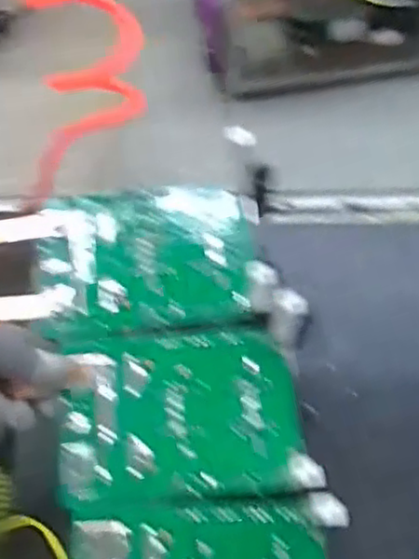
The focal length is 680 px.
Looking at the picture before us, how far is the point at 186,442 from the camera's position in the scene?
483mm

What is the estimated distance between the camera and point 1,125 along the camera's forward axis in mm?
732

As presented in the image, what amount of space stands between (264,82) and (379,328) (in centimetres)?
29.4

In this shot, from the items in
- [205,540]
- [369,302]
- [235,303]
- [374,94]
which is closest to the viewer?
[205,540]

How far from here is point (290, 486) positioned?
469 millimetres

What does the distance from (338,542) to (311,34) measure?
0.490 metres

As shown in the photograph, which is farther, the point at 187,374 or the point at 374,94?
the point at 374,94

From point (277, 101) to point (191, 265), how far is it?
29.8 centimetres

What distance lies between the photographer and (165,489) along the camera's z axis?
0.474 m

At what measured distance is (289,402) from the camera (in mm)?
488

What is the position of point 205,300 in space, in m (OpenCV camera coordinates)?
(-0.003, 0.015, 0.512)

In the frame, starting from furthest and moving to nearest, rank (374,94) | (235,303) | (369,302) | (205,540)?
(374,94), (369,302), (235,303), (205,540)

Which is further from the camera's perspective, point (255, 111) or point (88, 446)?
point (255, 111)

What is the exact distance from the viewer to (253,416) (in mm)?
484

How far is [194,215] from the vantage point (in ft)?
1.737

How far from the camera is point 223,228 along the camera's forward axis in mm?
526

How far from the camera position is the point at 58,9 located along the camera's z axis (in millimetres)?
720

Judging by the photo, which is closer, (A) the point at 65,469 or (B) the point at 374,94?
(A) the point at 65,469

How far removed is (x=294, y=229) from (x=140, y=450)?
11.06 inches

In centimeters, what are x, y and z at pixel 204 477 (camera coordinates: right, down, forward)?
(-0.3, 13.4, 47.5)

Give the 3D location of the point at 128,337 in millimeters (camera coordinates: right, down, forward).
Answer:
(-60, 42, 508)

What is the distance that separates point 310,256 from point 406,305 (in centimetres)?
10.1

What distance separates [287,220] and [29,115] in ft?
0.985
